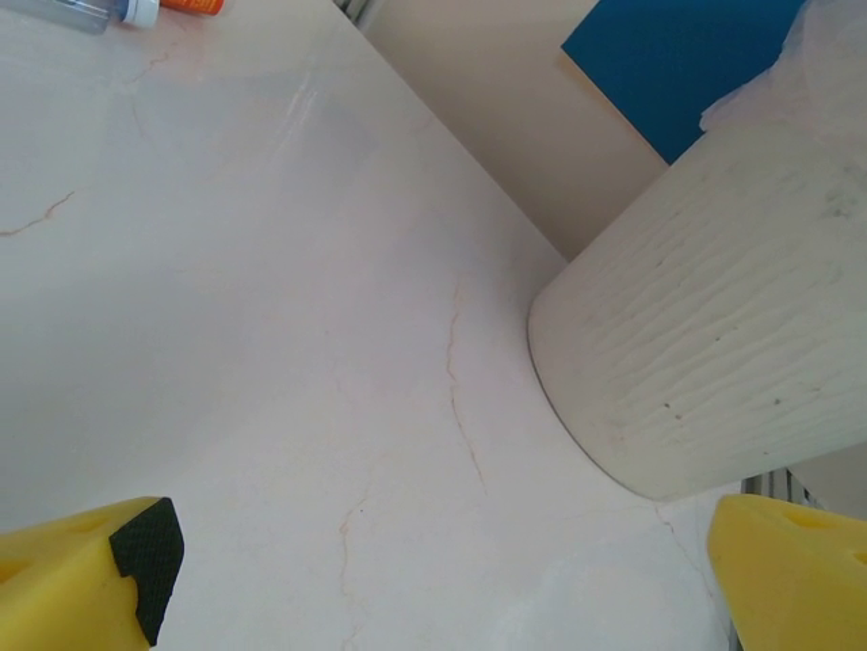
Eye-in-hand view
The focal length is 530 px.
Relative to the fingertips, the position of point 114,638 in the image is lower.
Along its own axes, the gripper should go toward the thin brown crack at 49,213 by 195 millimeters left and 8 millimeters up.
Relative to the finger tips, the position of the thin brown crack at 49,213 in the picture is higher.
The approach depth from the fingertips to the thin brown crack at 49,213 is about 190 millimeters.
